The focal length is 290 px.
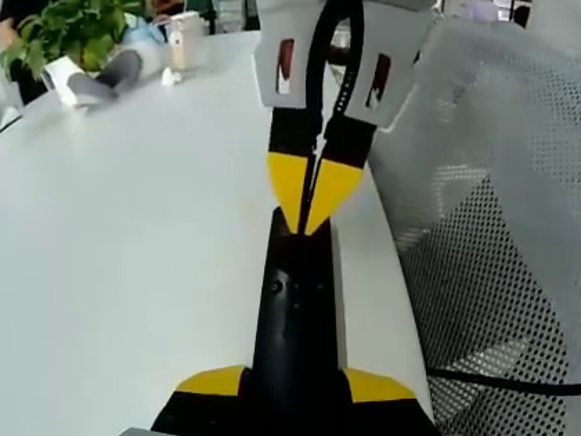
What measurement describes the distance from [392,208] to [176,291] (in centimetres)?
18.1

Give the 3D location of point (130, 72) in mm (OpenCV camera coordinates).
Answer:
(-333, -303, 487)

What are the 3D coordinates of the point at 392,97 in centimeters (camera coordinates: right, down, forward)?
(4.4, -5.3, 11.5)

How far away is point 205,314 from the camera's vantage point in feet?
0.47

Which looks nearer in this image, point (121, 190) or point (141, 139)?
point (121, 190)

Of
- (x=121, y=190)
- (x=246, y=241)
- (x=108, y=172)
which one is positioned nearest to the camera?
(x=246, y=241)

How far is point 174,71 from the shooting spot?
1.643ft

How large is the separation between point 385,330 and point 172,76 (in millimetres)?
540

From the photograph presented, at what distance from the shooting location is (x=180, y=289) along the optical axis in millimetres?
155

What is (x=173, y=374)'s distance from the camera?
118mm

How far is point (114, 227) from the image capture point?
0.639ft

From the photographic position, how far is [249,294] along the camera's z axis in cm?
15.4

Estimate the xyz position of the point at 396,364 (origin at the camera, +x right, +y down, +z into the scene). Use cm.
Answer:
(5.0, 7.0, 12.0)

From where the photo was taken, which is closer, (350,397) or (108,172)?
(350,397)

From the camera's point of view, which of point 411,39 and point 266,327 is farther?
point 266,327

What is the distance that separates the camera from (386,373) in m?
0.12

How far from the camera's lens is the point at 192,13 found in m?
0.48

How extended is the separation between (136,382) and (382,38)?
19.4 cm

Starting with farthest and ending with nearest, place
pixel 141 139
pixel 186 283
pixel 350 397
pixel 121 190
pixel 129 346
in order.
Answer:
1. pixel 141 139
2. pixel 121 190
3. pixel 186 283
4. pixel 129 346
5. pixel 350 397

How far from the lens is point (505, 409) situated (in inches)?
3.69

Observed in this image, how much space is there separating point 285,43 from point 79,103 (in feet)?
1.69

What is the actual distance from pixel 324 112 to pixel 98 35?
19.50 inches

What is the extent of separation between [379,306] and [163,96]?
46.7cm
